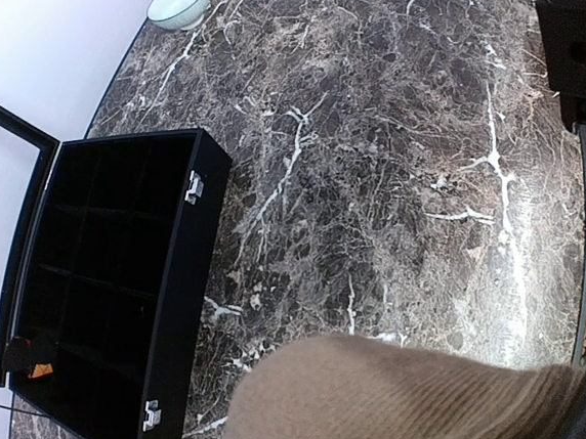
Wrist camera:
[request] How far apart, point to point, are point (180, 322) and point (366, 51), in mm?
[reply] 387mm
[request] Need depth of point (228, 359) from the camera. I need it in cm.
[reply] 33.9cm
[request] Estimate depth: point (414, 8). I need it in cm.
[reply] 41.3cm
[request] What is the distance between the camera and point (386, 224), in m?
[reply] 0.340m
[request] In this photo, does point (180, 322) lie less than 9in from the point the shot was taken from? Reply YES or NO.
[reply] NO
